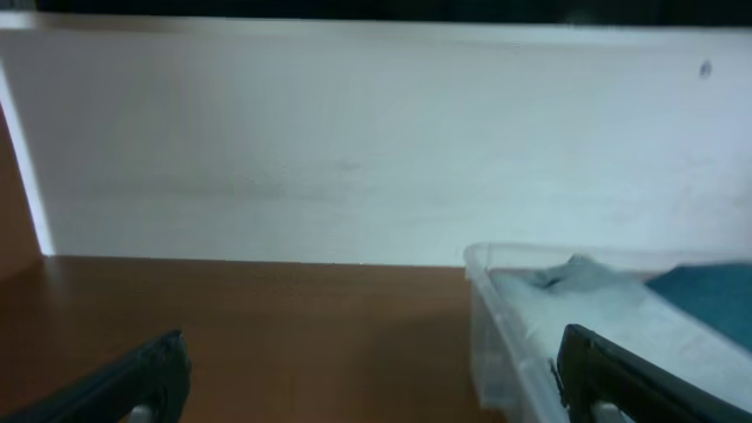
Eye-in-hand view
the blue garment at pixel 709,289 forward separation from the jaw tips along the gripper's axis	8 in.
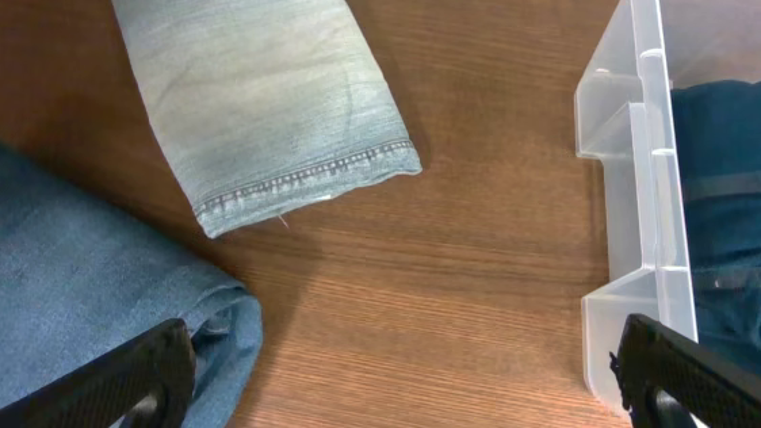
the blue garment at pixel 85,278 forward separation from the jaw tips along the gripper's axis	5 in.
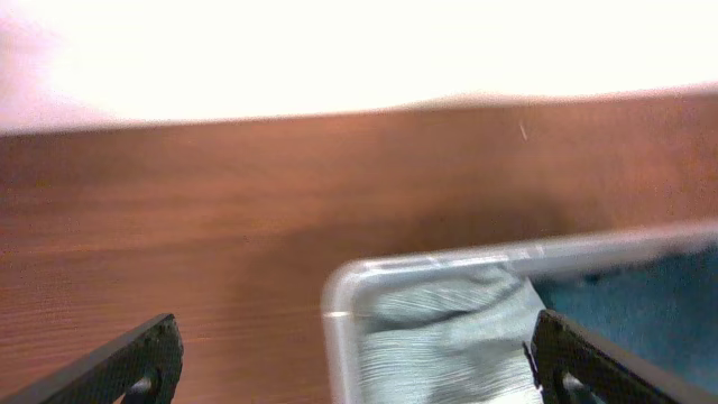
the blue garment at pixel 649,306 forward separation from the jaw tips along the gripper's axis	5 in.
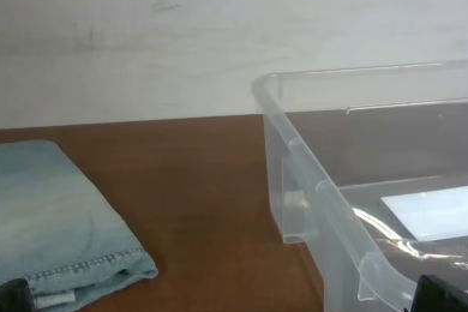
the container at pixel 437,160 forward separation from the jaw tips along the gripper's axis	13 in.
